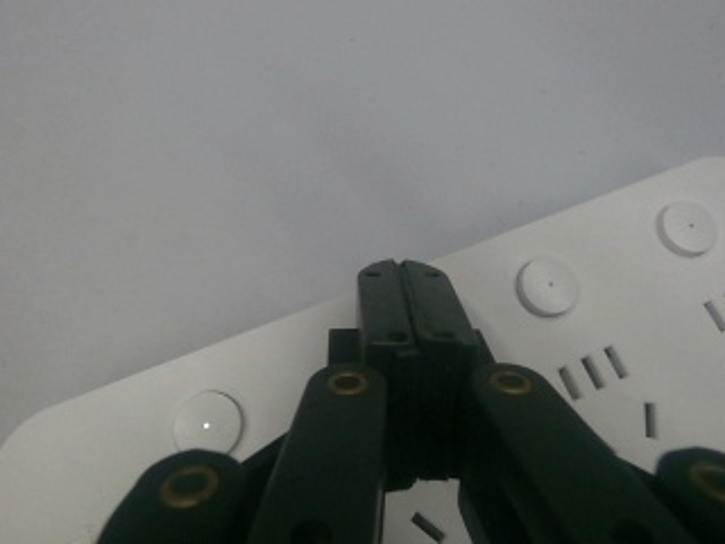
- gripper aperture needed for the round button at pixel (549, 289)? I need it in millimeters. A rough figure will do. Answer in JSON.
- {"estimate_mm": 15}
- Camera-to-round button at pixel (549, 289) range? I need it in millimeters. A rough figure will do. Answer in JSON.
- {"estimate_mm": 119}
